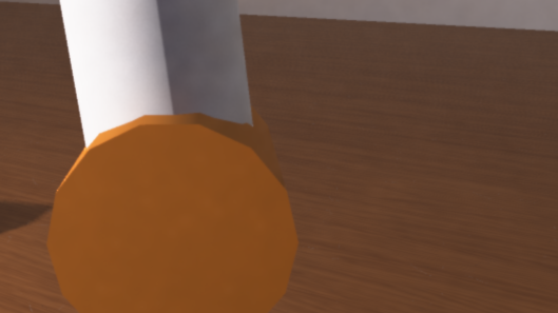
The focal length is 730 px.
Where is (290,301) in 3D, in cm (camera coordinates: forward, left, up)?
(65.9, -1.0, -12.9)

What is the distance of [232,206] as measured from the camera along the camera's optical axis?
0.286 meters

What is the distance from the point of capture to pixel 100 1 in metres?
0.279

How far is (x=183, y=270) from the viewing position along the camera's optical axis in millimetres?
292

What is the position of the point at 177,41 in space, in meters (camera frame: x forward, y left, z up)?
(0.285, 0.040, 0.045)

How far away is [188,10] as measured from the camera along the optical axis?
284 millimetres

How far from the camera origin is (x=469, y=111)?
4.717 feet

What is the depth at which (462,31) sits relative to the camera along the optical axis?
109.55 inches

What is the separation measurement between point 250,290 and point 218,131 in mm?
66

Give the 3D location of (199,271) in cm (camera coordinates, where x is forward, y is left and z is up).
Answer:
(29.3, 3.2, -4.6)

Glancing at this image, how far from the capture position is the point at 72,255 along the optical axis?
11.29 inches

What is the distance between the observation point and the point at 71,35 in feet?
0.974

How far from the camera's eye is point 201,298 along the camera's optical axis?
29.6 cm
